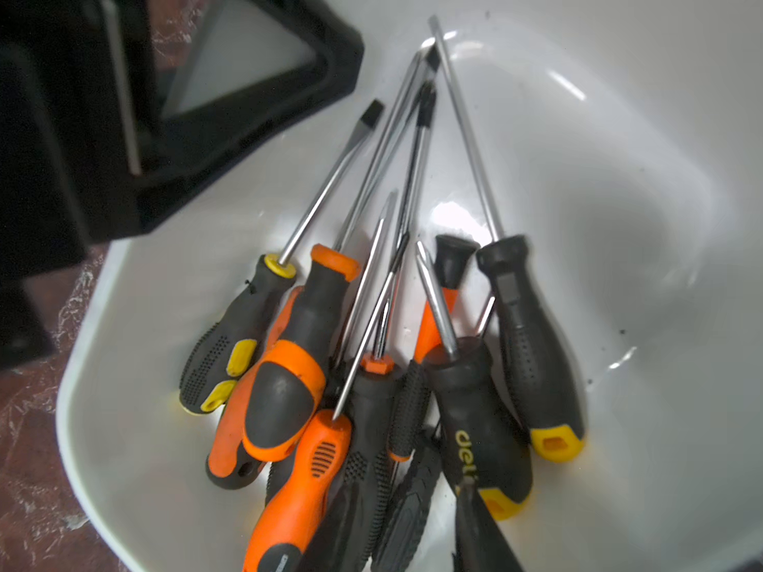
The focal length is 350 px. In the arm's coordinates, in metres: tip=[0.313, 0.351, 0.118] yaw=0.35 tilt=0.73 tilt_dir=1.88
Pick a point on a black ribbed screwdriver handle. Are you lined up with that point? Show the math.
Black ribbed screwdriver handle: pixel (407, 523)
Spot straight below the gripper: (403, 465)
Error right in the picture ≈ 0.002 m
Error up in the picture ≈ -0.023 m
Picture right, in the arm's axes = (cos(yaw), sin(yaw)) = (cos(0.35), sin(0.35)) = (0.939, 0.343)
Picture up, in the arm's axes = (-sin(yaw), cos(yaw)) = (-0.343, 0.939)
Move = error right × picture right + error up × picture up = 0.002 × (0.939, 0.343) + (-0.023) × (-0.343, 0.939) = (0.010, -0.021) m
New position = tip + move = (0.313, 0.351) + (0.010, -0.021) = (0.323, 0.330) m
Length of the move = √(0.010² + (-0.021)²) = 0.023 m
Lined up (within 0.02 m)? 0.023 ≥ 0.02, so no
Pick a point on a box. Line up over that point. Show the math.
Box: pixel (668, 267)
Spot straight below the gripper: (403, 465)
Error right in the picture ≈ 0.089 m
Error up in the picture ≈ 0.066 m
Picture right, in the arm's axes = (cos(yaw), sin(yaw)) = (cos(0.35), sin(0.35)) = (0.939, 0.343)
Picture up, in the arm's axes = (-sin(yaw), cos(yaw)) = (-0.343, 0.939)
Move = error right × picture right + error up × picture up = 0.089 × (0.939, 0.343) + 0.066 × (-0.343, 0.939) = (0.061, 0.093) m
New position = tip + move = (0.313, 0.351) + (0.061, 0.093) = (0.374, 0.444) m
Length of the move = √(0.061² + 0.093²) = 0.111 m
Lined up to begin with (within 0.02 m)? 0.111 ≥ 0.02, so no
